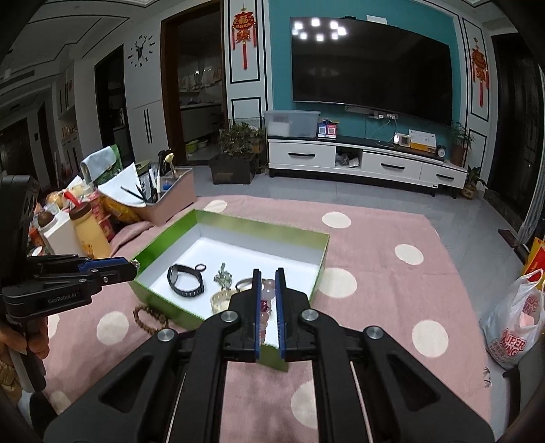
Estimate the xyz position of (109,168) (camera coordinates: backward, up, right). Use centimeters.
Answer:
(-54.8, 18.0, -54.8)

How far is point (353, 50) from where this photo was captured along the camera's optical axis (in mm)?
1338

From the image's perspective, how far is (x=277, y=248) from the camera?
37.9 cm

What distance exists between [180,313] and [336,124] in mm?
1993

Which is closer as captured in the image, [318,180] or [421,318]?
[421,318]

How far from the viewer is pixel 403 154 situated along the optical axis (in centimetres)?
149.1

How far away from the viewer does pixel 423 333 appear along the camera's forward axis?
217 millimetres

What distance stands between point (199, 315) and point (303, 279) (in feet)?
0.581

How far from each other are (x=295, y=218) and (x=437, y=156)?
1.945 m

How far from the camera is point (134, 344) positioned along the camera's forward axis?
22.2 cm

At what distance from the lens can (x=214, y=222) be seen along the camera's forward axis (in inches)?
16.18

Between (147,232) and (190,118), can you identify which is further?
(190,118)

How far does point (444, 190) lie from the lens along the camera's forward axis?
164.3 cm

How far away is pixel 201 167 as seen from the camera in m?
2.448

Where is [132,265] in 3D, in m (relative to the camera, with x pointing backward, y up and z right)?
(-0.176, -0.045, -0.139)

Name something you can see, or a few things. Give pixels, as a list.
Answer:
- brown wooden bead bracelet (150, 317)

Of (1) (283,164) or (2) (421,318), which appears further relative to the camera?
(1) (283,164)

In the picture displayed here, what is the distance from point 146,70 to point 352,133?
2662 mm
